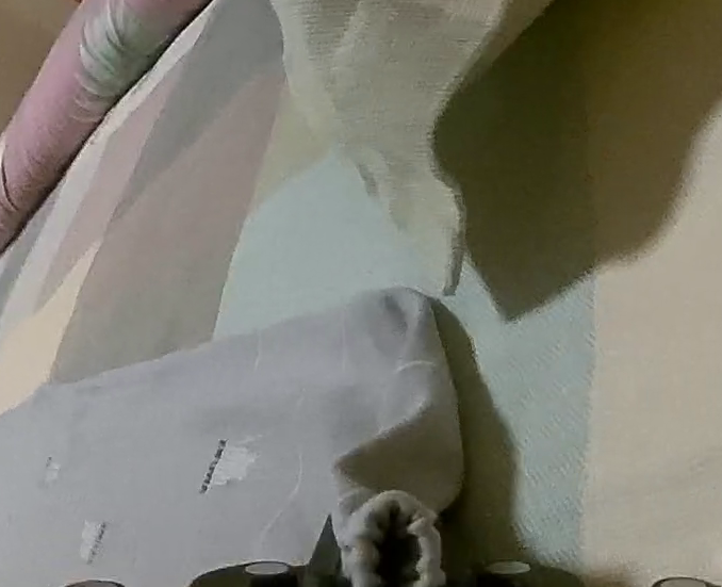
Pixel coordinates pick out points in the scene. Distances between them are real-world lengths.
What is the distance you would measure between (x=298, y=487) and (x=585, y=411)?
8.3 centimetres

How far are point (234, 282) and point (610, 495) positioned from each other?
0.696ft

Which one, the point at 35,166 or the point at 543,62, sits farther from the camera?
the point at 35,166

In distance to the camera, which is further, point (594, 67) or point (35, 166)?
point (35, 166)

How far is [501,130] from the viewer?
0.720 ft

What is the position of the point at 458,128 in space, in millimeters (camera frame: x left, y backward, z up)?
(-29, -239, 51)

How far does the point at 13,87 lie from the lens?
9.024 feet

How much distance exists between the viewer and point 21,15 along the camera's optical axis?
279.1cm

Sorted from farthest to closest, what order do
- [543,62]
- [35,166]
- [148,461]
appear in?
[35,166]
[148,461]
[543,62]

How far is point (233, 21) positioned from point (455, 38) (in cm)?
47.8

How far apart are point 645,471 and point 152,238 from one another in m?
0.376

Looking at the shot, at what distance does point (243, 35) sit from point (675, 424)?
47.4 cm

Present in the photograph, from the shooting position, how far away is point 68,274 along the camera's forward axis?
0.616 meters

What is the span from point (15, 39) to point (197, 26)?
2.505 metres

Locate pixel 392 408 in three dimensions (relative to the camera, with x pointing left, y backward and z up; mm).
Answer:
(-7, -186, -27)

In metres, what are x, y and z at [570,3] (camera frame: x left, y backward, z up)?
(-0.062, -0.225, 0.089)

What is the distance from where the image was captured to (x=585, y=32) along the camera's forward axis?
212mm

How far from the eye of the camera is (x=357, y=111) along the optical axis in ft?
0.600

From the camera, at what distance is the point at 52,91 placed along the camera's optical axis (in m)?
0.922

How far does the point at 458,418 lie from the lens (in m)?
0.175

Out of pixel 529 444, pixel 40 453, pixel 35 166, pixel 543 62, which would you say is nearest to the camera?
pixel 529 444

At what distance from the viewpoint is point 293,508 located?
0.193 metres

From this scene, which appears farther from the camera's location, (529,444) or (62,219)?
(62,219)
